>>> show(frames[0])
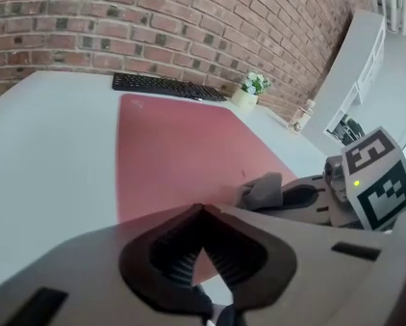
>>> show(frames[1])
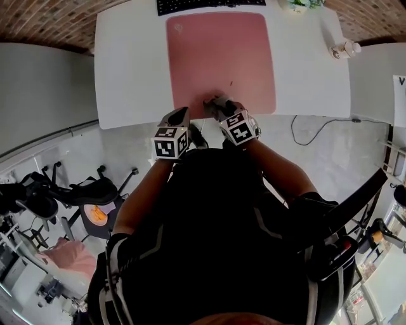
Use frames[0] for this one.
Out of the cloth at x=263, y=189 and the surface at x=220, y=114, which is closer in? the cloth at x=263, y=189
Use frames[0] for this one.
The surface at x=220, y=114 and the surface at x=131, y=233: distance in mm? 464 mm
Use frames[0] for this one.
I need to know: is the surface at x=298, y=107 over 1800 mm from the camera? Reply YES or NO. NO
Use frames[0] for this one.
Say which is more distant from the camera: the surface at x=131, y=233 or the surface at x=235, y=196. the surface at x=235, y=196
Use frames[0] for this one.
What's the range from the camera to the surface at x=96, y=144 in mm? 207 mm
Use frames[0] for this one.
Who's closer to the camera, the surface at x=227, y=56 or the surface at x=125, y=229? the surface at x=125, y=229
